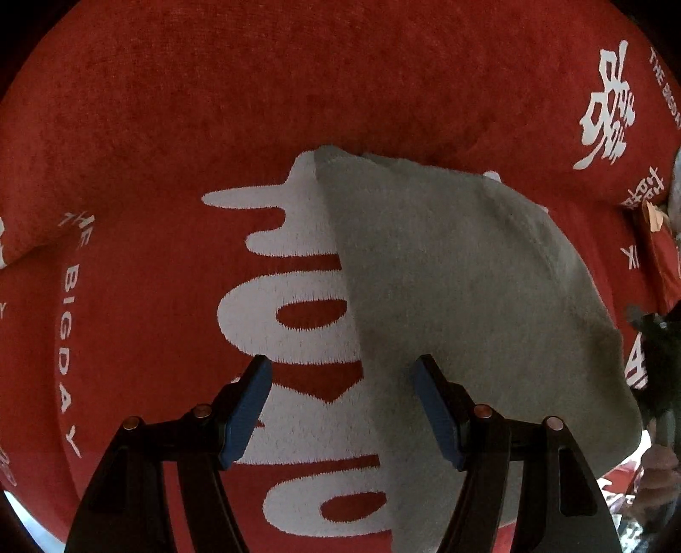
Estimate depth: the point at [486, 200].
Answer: Roughly 7.1 in.
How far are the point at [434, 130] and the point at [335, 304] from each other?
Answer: Around 6.2 in.
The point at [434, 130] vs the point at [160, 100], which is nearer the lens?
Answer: The point at [160, 100] is in front.
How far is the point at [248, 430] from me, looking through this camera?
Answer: That's 3.3 in.
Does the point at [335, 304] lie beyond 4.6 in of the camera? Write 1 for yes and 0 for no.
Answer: 1
